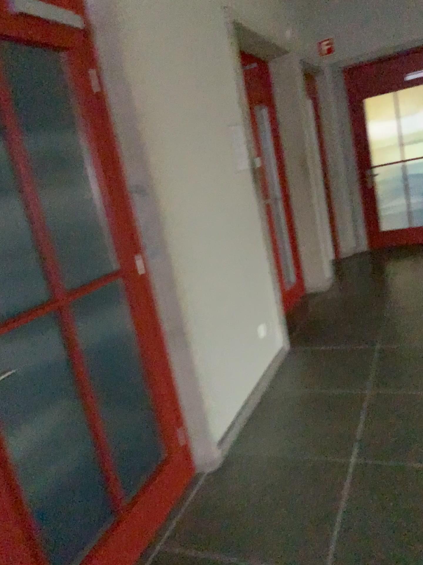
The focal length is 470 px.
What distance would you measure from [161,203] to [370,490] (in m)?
1.57

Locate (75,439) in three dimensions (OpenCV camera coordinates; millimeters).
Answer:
(-488, 585, 1700)

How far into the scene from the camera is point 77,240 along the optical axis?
74.2 inches

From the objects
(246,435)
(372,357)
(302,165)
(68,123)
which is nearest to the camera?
(68,123)

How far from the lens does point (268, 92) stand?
183 inches

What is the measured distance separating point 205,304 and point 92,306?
824 mm

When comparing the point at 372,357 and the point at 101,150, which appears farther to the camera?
the point at 372,357

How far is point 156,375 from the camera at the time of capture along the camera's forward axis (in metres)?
2.17

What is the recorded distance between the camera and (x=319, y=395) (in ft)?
9.49

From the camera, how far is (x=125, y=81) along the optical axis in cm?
202

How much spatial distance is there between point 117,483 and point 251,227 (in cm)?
194

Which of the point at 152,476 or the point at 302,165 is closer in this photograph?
the point at 152,476

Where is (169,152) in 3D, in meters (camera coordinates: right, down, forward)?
(-0.21, -0.62, 2.38)

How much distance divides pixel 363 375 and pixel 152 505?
5.25 feet

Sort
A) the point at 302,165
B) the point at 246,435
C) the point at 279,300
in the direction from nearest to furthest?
1. the point at 246,435
2. the point at 279,300
3. the point at 302,165

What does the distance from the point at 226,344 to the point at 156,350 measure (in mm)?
680

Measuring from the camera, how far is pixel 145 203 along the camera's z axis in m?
2.11

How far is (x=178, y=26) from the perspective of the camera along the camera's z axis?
2590 mm

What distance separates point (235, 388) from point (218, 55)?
2125 millimetres

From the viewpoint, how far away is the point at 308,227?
16.2 ft

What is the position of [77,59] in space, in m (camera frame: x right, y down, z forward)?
(-0.52, -0.84, 1.84)

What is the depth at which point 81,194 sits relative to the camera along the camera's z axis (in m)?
2.04
